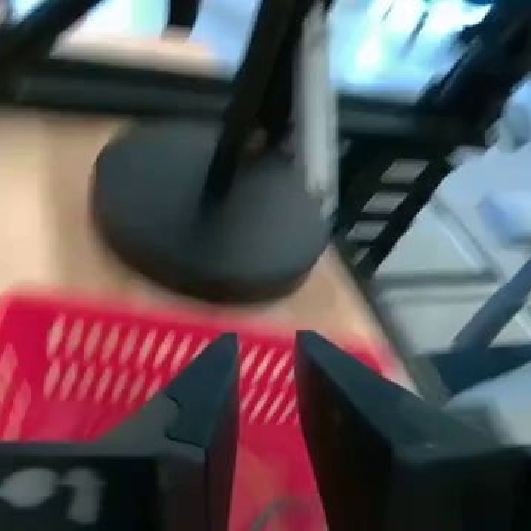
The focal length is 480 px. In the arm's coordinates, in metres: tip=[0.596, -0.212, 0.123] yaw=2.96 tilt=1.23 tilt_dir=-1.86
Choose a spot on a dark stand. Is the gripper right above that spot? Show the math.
Dark stand: pixel (207, 213)
Spot straight below the gripper: below the picture
Gap right in the picture ≈ -0.004 m
Gap up in the picture ≈ 0.166 m
Picture right, in the arm's axes = (cos(yaw), sin(yaw)) = (cos(2.96), sin(2.96)) = (-0.984, 0.181)
Picture up, in the arm's axes = (-sin(yaw), cos(yaw)) = (-0.181, -0.984)
Move = gap right · picture right + gap up · picture up = -0.004 · (-0.984, 0.181) + 0.166 · (-0.181, -0.984) = (-0.026, -0.164) m
Goal = tip + move = (0.596, -0.212) + (-0.026, -0.164) = (0.570, -0.376) m
Distance to move = √((-0.026)² + (-0.164)²) = 0.166 m
Lined up (within 0.02 m)? 0.166 ≥ 0.02, so no
